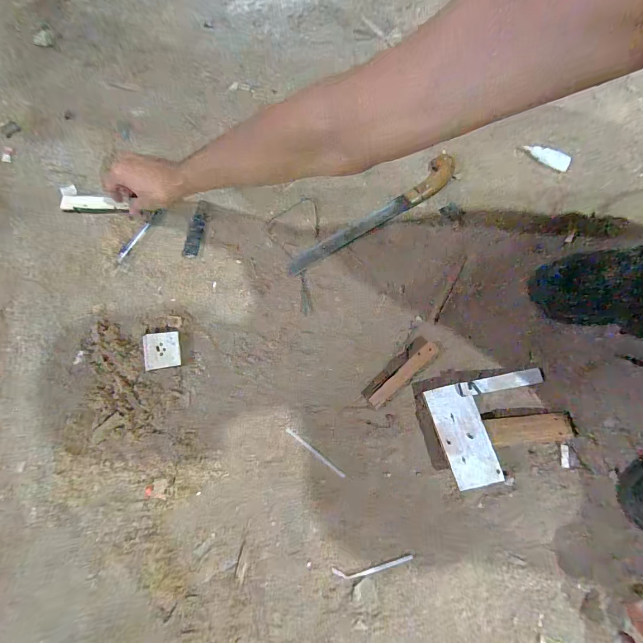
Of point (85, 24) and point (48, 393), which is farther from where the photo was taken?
point (85, 24)

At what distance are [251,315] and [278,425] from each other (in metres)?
0.164

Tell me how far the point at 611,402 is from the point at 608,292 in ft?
0.500

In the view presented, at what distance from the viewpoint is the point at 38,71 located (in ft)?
2.013

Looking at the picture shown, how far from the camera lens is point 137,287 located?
50.9cm

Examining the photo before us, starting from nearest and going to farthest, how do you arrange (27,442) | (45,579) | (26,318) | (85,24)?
(45,579), (27,442), (26,318), (85,24)

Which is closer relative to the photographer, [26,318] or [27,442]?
[27,442]

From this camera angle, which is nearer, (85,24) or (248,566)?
(248,566)

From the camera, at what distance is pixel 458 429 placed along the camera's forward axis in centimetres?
43.7

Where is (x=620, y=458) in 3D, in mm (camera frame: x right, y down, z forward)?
(395, 181, 443)

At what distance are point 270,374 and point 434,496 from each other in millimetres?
273

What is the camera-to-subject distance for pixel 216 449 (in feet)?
1.472

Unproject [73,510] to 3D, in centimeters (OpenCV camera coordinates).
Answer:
(-31.3, 23.9, 42.3)

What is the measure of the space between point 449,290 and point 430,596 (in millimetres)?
399

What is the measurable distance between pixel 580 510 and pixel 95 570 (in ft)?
2.005

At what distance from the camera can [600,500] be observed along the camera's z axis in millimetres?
435

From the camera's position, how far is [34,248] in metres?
0.531

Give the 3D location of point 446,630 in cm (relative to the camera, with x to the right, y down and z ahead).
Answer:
(14.9, 36.8, 40.0)

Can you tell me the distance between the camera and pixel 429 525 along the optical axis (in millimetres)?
430

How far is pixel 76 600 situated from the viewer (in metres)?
0.397

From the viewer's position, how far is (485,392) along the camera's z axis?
1.481ft

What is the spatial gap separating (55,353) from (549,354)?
70.8cm

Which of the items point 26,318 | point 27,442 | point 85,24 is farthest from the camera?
point 85,24
